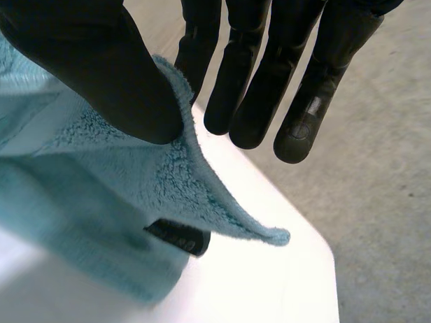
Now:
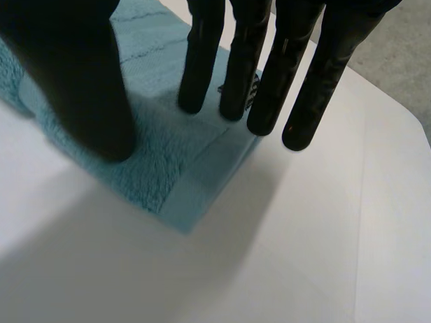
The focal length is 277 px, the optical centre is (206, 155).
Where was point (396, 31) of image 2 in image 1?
[321, 179]
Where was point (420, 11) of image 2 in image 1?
[337, 171]
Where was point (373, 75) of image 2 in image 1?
[302, 207]
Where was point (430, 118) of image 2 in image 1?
[341, 250]
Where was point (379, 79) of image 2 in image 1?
[306, 211]
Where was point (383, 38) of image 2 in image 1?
[311, 182]
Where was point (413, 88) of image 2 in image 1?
[331, 224]
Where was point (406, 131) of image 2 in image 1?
[319, 273]
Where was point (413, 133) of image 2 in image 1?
[325, 272]
